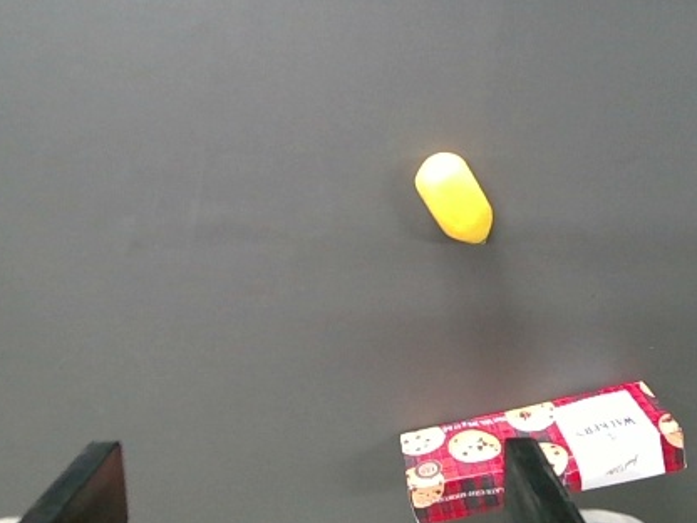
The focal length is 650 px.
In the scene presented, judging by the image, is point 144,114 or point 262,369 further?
point 262,369

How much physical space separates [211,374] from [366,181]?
235mm

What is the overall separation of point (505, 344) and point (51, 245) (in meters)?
0.43

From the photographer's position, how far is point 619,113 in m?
0.56

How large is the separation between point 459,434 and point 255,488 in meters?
0.21

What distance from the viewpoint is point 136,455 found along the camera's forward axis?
665 millimetres

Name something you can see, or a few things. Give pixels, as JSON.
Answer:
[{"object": "box", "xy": [550, 445]}]

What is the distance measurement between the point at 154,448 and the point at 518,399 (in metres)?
0.35

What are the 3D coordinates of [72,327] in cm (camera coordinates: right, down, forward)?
(-25.8, 6.1, 61.2)

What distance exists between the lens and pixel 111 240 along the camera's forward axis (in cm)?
59.1

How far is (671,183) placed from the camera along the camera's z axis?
1.882ft

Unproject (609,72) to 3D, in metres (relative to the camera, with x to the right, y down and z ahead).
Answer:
(0.225, -0.163, 0.549)

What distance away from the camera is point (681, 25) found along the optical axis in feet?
1.77

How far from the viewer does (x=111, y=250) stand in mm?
593

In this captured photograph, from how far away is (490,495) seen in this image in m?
0.60

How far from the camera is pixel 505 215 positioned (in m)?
0.58

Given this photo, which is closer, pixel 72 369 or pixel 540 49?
pixel 540 49
